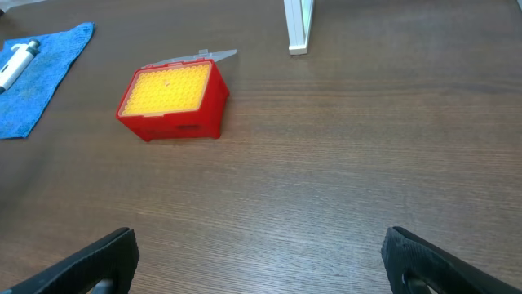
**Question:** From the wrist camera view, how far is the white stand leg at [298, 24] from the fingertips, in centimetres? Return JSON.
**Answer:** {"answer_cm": 33.1}

